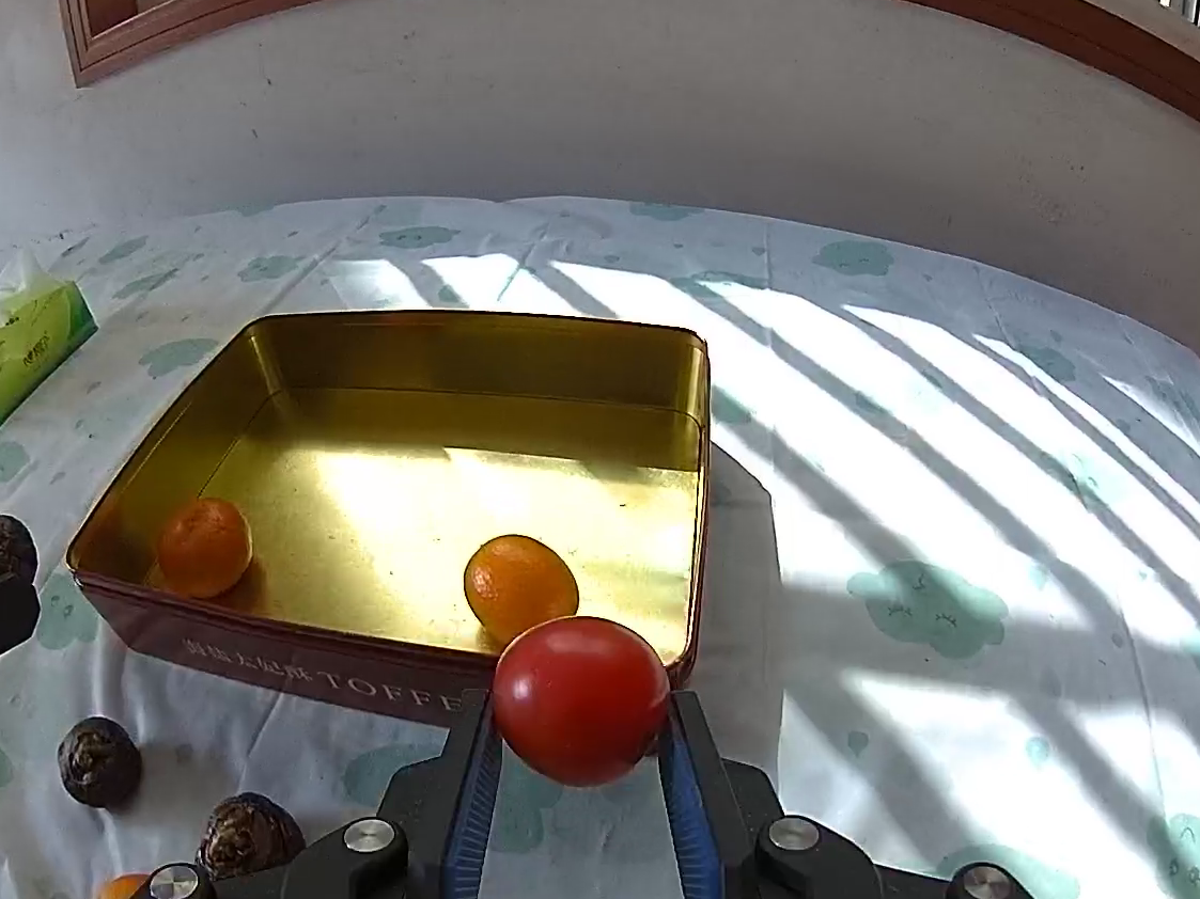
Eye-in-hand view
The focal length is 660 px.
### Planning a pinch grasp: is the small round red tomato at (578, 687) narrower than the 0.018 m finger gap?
No

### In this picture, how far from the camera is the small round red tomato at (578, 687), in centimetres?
10.5 cm

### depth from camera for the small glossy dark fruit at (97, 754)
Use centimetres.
17.9 cm

